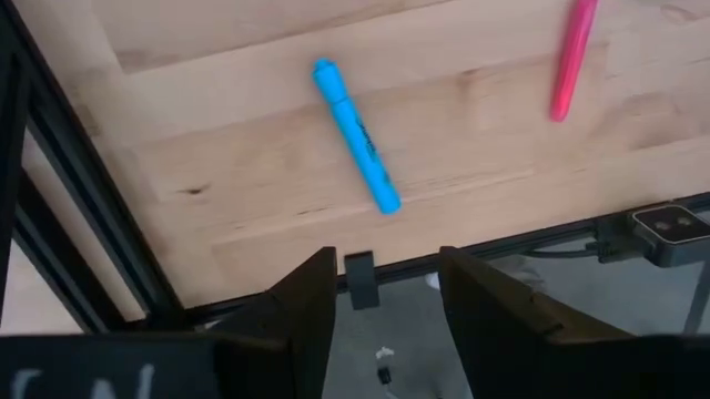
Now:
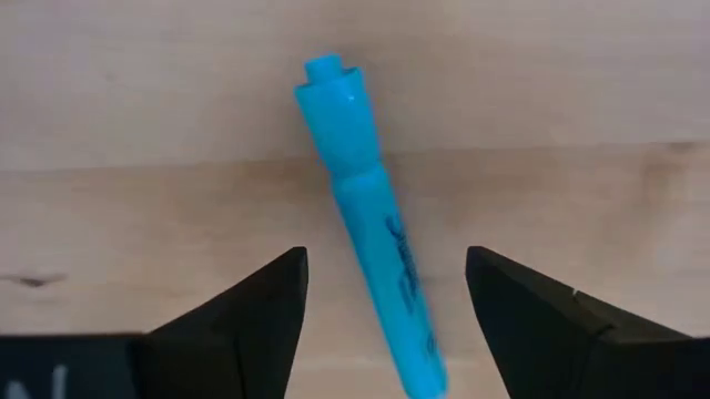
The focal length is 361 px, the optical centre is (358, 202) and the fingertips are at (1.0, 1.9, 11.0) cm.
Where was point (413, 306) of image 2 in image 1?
[374, 158]
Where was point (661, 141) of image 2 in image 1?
[459, 71]
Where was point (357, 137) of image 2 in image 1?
[336, 87]
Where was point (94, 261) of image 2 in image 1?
[224, 173]
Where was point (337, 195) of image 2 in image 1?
[333, 113]
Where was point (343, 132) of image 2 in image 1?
[331, 86]
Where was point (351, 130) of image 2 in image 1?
[333, 85]
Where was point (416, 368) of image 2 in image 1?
[382, 191]
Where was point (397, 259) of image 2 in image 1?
[363, 137]
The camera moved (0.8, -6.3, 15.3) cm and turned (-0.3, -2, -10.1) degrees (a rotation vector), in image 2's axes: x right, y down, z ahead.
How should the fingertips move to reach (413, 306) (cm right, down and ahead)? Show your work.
Match in image 1: (374, 158)
Lens distortion: small
Without the rotation = (374, 158) rotated by (0.3, 2, 10.1) degrees = (394, 161)
Parallax in y = 161 − 306 = -145 px
Pixels from centre = 161 − 202 = -41 px
Depth = (focal length × move down − pixels from centre × move ahead) / parallax = (361 × (-6.3) − (-41) × 15.3) / (-145) = (-2274.3 − (-627.3)) / (-145) = -1647 / (-145) = 11.4 cm
Right of the camera = (x − centre x) × depth / focal length = (413 − 358) × 11.4 / 361 = 1.7 cm
Down from the camera = (y − centre y) × depth / focal length = (306 − 202) × 11.4 / 361 = 3.3 cm
Offset = (right, down, depth) − fingertips = (1.7, 3.3, 11.4) − (1.0, 1.9, 11.0) = (0.7, 1.4, 0.4) cm
Is that point where the fingertips would close? maybe
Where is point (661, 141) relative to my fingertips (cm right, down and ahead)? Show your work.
Match in image 1: (459, 71)
Lens distortion: small
Without the rotation = (459, 71) rotated by (0.3, 2, 10.1) degrees = (495, 88)
Parallax in x = 495 − 661 = -166 px
Pixels from centre = 495 − 358 = 137 px
Depth = (focal length × move right − pixels from centre × move ahead) / parallax = (361 × 0.8 − 137 × 15.3) / (-166) = (288.8 − 2096.1) / (-166) = -1807.3 / (-166) = 10.9 cm
Right of the camera ≈ 9.3 cm
Down from the camera ≈ -1.9 cm
Offset = (right, down, depth) − fingertips = (9.3, -1.9, 10.9) − (1.0, 1.9, 11.0) = (8.3, -3.8, -0.1) cm
Is that point where the fingertips would close? no
